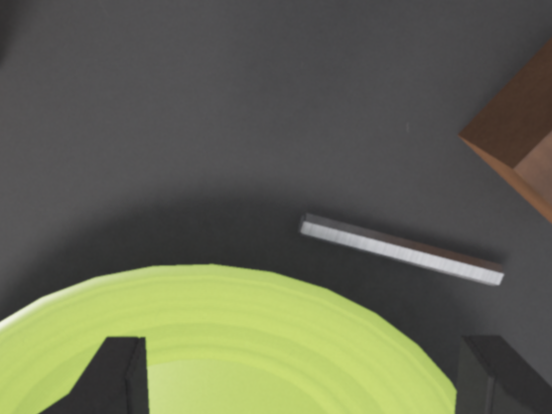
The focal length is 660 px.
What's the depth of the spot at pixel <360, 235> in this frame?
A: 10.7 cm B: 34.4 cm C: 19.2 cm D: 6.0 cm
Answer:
C
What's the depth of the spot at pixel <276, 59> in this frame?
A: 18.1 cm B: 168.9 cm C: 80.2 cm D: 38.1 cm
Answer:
A
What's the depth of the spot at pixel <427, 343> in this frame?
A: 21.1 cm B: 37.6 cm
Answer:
A
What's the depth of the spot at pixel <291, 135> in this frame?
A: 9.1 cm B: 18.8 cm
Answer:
B
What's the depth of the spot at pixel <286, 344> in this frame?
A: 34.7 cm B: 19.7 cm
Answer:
B
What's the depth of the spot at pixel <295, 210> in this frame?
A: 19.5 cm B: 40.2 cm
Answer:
A
